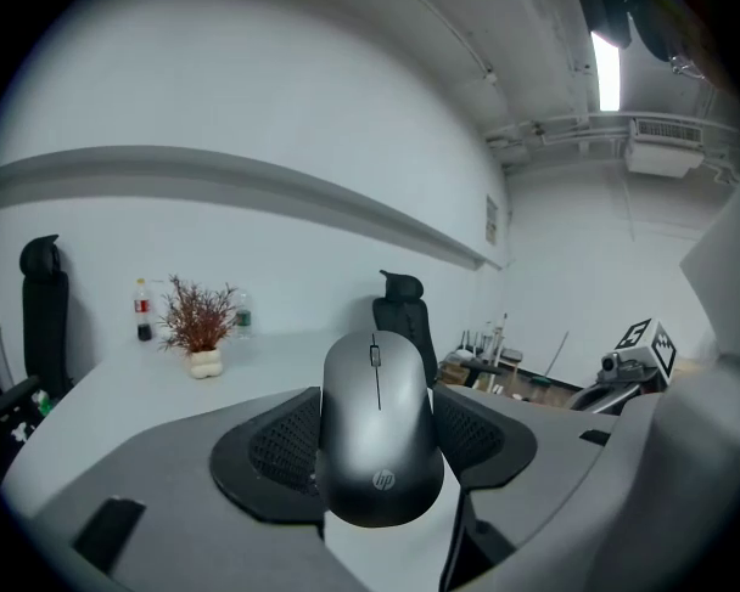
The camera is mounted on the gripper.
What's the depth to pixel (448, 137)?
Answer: Estimated at 1229 millimeters.
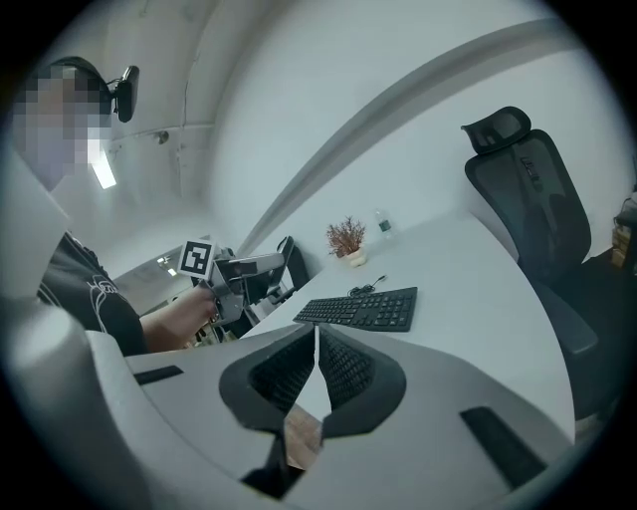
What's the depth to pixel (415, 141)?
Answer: Estimated at 638 millimeters.
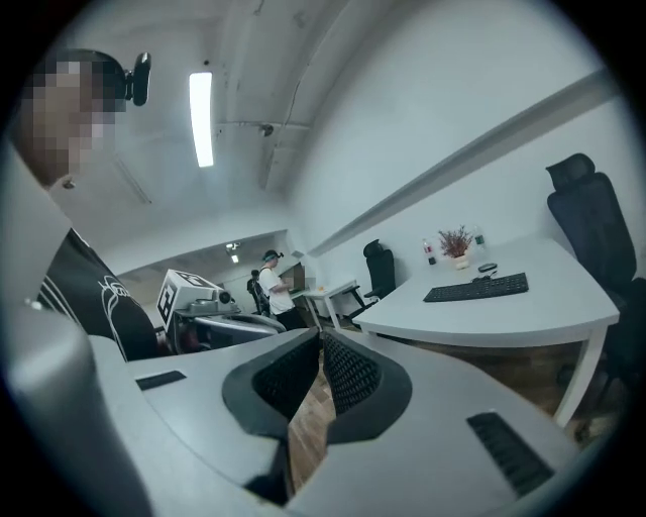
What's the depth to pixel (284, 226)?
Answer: Estimated at 3033 millimeters.
